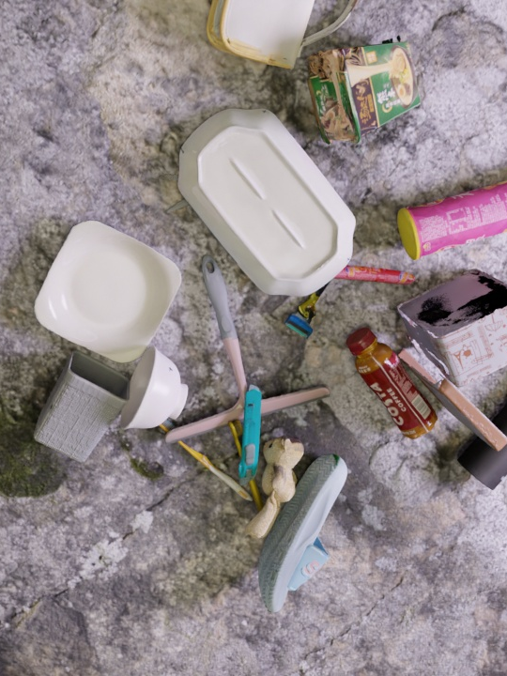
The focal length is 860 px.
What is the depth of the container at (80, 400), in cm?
116.5
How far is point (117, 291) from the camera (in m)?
1.13
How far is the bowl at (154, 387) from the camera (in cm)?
115.6
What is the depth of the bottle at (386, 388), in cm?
122.2
